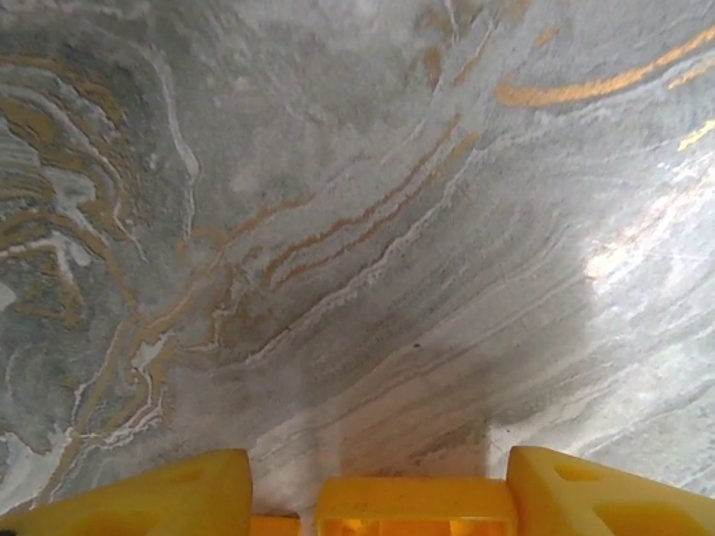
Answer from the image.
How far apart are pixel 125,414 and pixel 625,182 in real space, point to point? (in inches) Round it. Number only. 4
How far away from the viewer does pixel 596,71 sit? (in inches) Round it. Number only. 3
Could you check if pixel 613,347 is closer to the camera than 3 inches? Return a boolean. false
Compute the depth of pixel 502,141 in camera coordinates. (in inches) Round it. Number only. 3
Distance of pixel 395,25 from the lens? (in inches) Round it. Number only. 3
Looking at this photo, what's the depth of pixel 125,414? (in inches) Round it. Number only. 4
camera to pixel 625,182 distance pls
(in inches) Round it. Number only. 3
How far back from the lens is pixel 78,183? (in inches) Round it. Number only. 4
